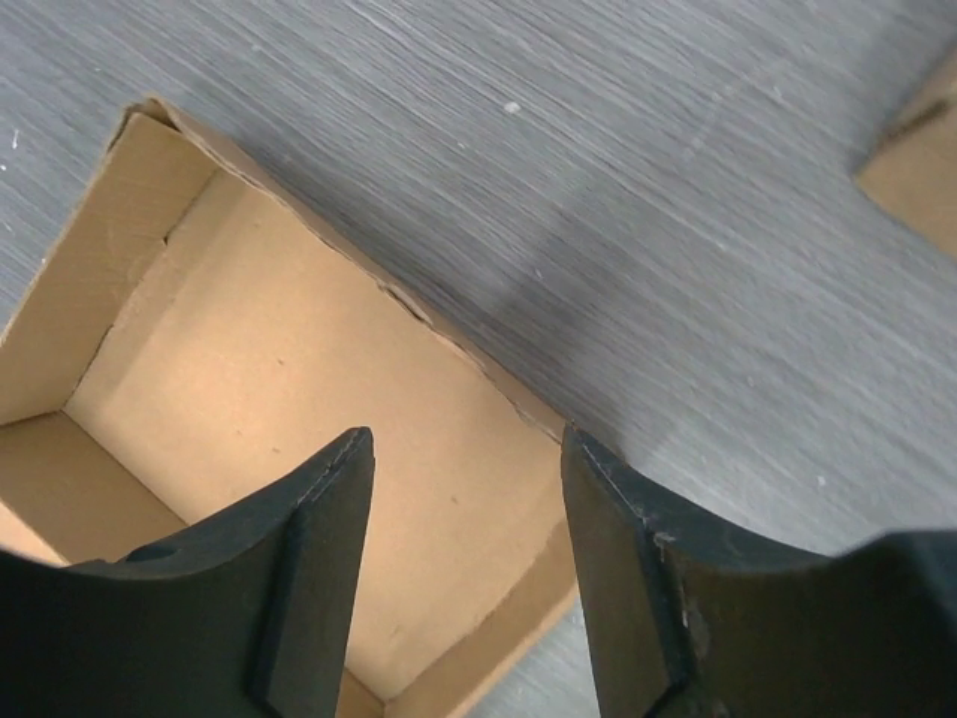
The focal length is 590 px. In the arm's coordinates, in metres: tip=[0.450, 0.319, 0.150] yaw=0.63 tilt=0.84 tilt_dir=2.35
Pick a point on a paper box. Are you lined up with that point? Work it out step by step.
Paper box: at (201, 335)
Going straight down, the gripper lands at: (505, 396)
Error right in the picture ≈ -0.163 m
Error up in the picture ≈ 0.026 m
Picture right, in the arm's axes = (cos(yaw), sin(yaw)) = (cos(0.63), sin(0.63)) = (0.808, 0.589)
Picture up, in the arm's axes = (-sin(yaw), cos(yaw)) = (-0.589, 0.808)
Move = error right · picture right + error up · picture up = -0.163 · (0.808, 0.589) + 0.026 · (-0.589, 0.808) = (-0.147, -0.075) m
Goal = tip + move = (0.450, 0.319) + (-0.147, -0.075) = (0.303, 0.244) m
Distance to move = √((-0.147)² + (-0.075)²) = 0.165 m
Lined up (within 0.02 m)? 0.165 ≥ 0.02, so no
